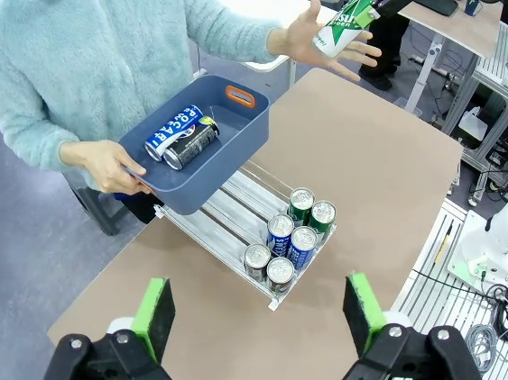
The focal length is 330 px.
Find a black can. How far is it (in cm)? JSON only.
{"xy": [190, 144], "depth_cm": 63.6}
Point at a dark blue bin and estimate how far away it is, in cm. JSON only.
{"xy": [238, 110], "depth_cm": 73.1}
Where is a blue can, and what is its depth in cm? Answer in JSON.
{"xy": [156, 144], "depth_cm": 64.2}
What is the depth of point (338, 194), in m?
0.832
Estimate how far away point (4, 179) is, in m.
1.926
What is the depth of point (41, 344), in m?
1.333
